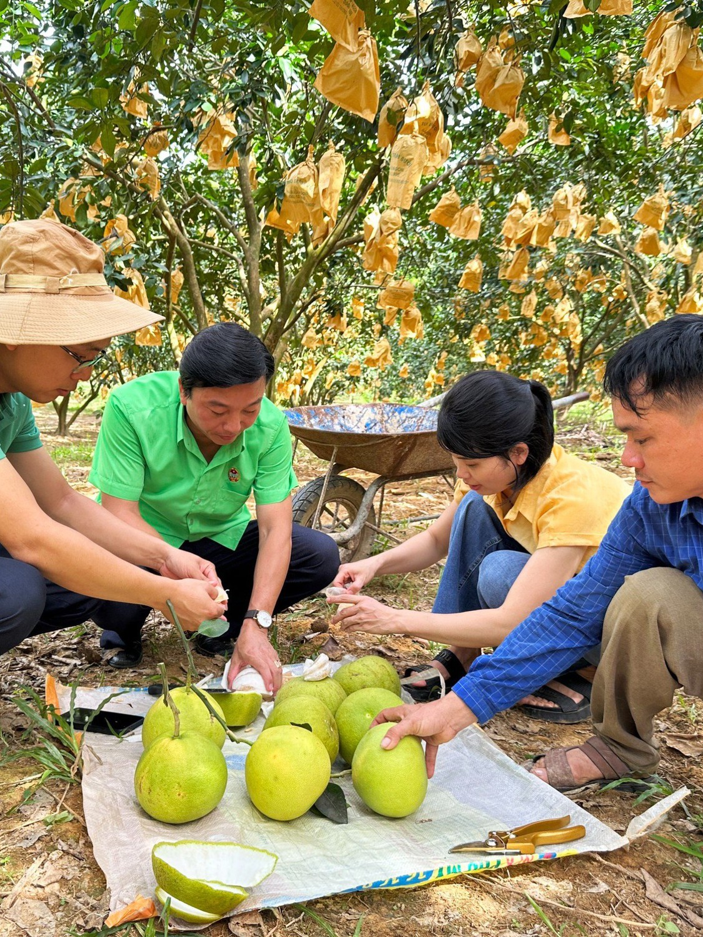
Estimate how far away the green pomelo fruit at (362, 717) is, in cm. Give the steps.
Edges: (398, 695), (342, 757)
Physical span ≈ 23.5 cm
Span in pixels = √((398 - 342)² + (757 - 695)²) = 84 px
Focal length ≈ 770 px
Distance = focal length · physical span / span in pixels = 770 · 23.5 / 84 = 215.4 cm
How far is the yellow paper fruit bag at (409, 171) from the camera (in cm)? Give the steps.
Edges: (413, 133), (404, 209)
Physical span ≈ 30.6 cm
Span in pixels = √((413 - 404)² + (209 - 133)²) = 77 px
Distance = focal length · physical span / span in pixels = 770 · 30.6 / 77 = 306.0 cm
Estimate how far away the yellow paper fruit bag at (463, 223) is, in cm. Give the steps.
Edges: (472, 202), (472, 240)
Physical span ≈ 22.8 cm
Span in pixels = 240 - 202 = 38 px
Distance = focal length · physical span / span in pixels = 770 · 22.8 / 38 = 462.0 cm
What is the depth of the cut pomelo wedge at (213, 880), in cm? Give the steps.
Edges: (151, 861), (277, 861)
Physical span ≈ 26.3 cm
Span in pixels = 277 - 151 = 126 px
Distance = focal length · physical span / span in pixels = 770 · 26.3 / 126 = 160.7 cm
